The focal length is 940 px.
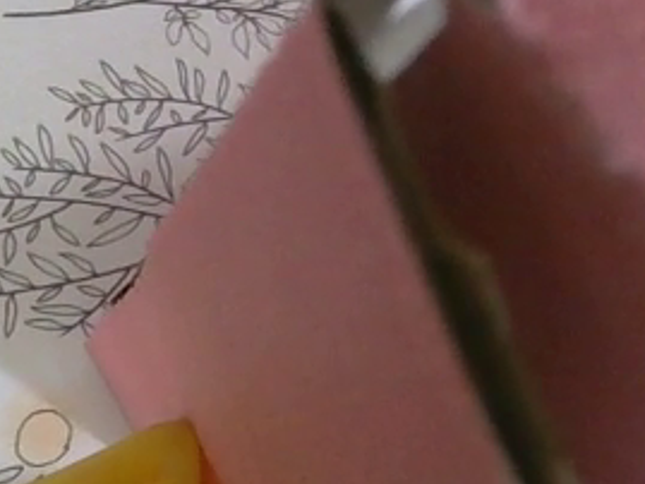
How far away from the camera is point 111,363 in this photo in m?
0.13

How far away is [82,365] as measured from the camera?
0.15m

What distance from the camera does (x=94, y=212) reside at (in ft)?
0.49

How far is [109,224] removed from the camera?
0.15 meters

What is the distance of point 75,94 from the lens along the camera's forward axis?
15.4 cm

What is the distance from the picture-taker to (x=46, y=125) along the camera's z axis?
5.96 inches

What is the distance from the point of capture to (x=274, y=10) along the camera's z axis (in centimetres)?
16.7

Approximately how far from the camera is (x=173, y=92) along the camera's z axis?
0.16m
